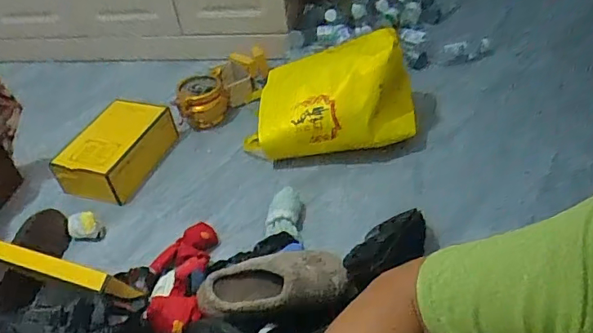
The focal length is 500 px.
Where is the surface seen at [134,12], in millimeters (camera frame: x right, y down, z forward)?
(-518, -492, 1606)

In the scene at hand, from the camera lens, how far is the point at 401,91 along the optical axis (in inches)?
46.68

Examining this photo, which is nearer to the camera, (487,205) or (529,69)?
(487,205)

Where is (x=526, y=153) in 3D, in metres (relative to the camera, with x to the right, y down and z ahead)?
(0.561, -0.031, 1.227)

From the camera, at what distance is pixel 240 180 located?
3.987ft

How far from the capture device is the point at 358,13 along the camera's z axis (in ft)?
5.310

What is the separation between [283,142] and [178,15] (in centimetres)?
60.1

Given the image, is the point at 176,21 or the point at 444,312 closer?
the point at 444,312

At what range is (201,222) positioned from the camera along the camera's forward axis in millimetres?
1108

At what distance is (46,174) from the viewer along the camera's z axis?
1.353 metres

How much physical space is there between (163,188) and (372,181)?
0.520 meters

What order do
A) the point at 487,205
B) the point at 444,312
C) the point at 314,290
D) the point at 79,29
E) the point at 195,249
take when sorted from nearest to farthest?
the point at 444,312
the point at 314,290
the point at 195,249
the point at 487,205
the point at 79,29

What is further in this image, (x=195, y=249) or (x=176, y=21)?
(x=176, y=21)

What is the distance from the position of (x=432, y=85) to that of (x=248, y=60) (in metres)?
0.543

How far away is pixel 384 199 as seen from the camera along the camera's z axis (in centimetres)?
117.2

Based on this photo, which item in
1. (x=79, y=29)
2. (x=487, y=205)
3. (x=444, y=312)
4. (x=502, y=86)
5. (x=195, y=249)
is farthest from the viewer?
(x=79, y=29)

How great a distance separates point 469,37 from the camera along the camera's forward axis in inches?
61.92

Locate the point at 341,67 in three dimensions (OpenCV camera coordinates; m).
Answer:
(0.106, -0.232, 1.175)

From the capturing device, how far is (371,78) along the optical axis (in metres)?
1.143

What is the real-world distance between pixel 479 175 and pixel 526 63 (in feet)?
1.626

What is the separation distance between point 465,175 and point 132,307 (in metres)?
0.805

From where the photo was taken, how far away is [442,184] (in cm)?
119.5

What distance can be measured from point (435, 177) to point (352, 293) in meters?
0.434
